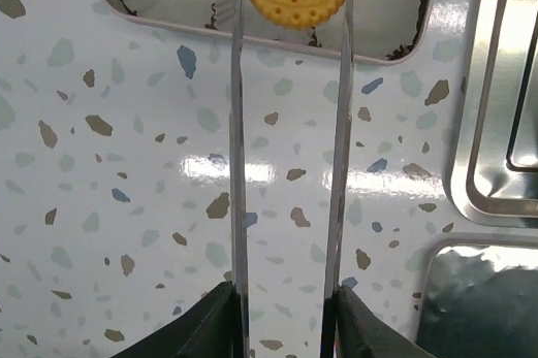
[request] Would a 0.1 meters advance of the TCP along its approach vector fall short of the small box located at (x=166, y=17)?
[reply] Yes.
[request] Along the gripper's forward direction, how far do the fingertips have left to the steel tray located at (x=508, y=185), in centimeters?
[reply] Close to 14.2 centimeters.
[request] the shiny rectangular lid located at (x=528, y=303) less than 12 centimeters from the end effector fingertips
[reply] No.
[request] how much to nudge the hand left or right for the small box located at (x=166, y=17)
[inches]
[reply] Roughly 3.1 inches to the left for the small box located at (x=166, y=17).
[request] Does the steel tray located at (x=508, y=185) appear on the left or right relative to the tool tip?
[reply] My answer: right.
